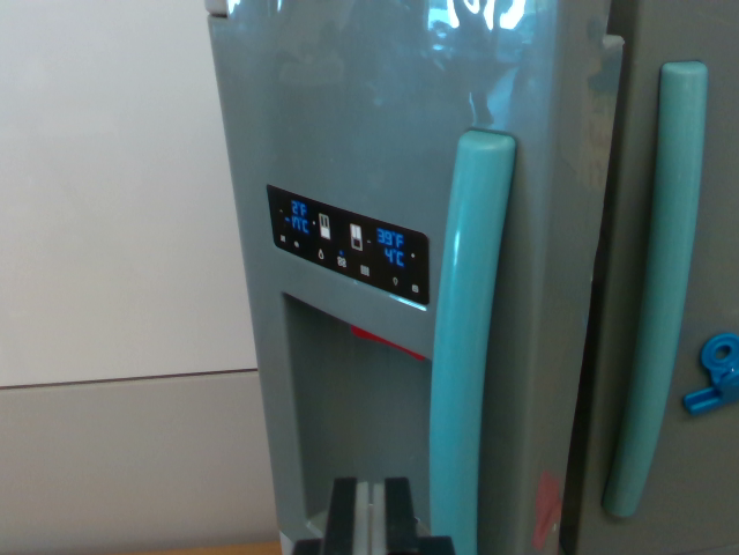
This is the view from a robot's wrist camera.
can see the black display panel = yes
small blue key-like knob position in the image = x=717, y=376
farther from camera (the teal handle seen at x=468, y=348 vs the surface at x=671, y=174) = the surface at x=671, y=174
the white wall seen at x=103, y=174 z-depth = 23.7 inches
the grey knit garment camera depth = no grey knit garment in this image
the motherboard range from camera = motherboard not visible
